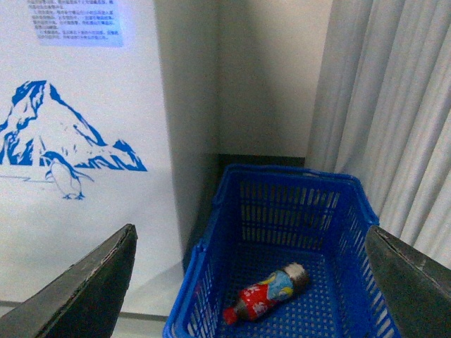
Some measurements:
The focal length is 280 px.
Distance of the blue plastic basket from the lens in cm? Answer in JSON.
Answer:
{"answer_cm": 71.3}
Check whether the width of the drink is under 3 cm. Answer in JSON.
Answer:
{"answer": false}
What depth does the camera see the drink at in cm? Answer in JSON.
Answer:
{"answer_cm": 62.2}
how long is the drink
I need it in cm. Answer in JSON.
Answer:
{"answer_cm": 22.1}
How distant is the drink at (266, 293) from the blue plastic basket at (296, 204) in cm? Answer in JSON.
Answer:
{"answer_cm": 22.8}
